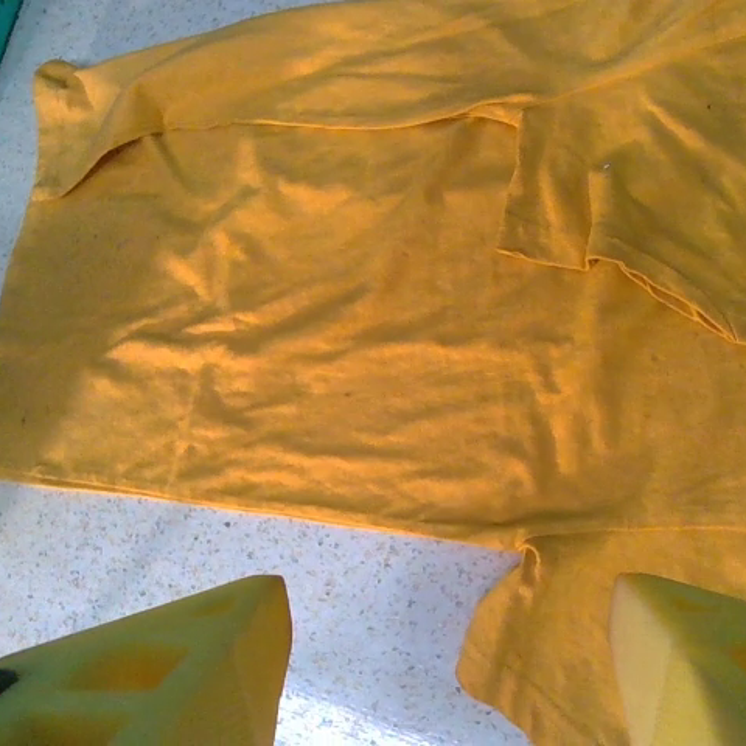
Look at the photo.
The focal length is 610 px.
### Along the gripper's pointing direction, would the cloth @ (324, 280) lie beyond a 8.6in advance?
Yes

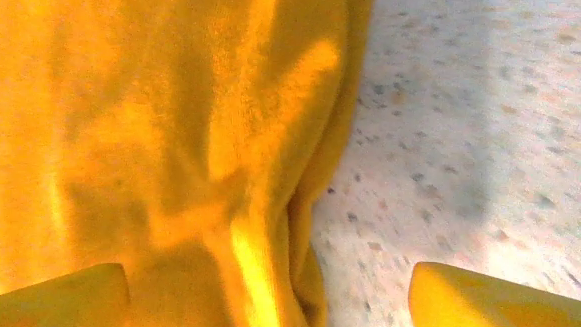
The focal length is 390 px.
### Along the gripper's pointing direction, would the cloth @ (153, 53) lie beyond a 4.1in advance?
No

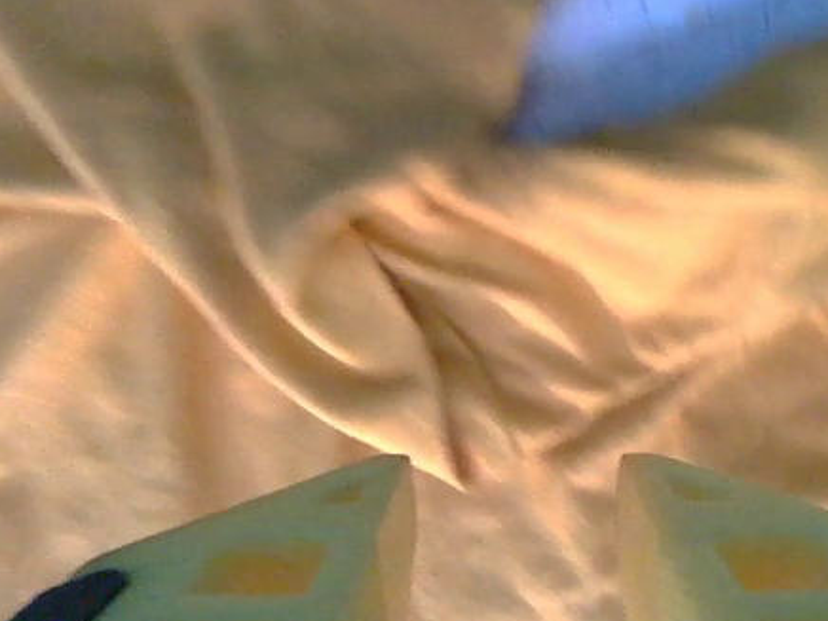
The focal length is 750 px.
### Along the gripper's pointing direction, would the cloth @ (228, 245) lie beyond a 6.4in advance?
No

